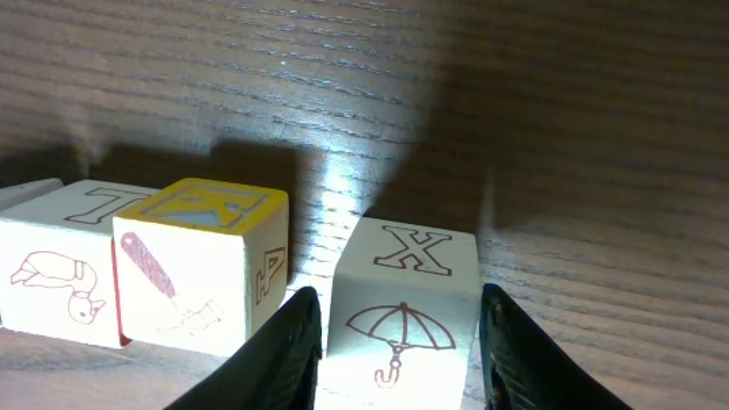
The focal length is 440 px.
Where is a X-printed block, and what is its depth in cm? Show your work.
Location: (407, 280)
Opposite edges: (331, 309), (474, 327)
Span in the image = √((474 - 331)² + (327 - 309)²) = 144 px
True span ≈ 2.8 cm
Depth = focal length · true span / span in the image = 440 · 2.8 / 144 = 8.6 cm
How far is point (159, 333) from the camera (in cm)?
10.0
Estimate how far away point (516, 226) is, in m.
0.112
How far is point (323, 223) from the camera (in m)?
0.119
